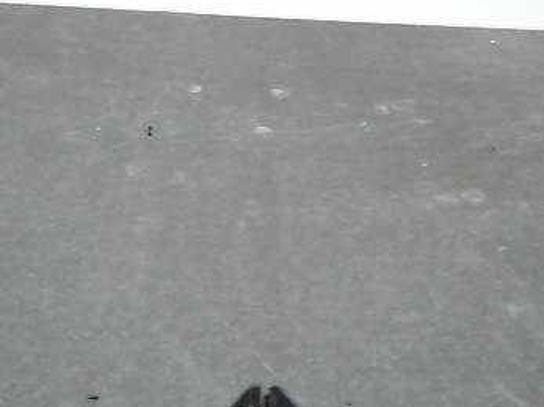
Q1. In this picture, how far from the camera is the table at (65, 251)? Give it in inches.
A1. 13.7

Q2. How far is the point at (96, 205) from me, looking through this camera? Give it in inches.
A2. 15.3

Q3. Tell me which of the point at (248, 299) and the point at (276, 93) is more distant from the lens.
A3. point at (276, 93)

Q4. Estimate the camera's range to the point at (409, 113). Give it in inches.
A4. 21.3

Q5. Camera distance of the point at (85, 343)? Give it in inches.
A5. 11.5

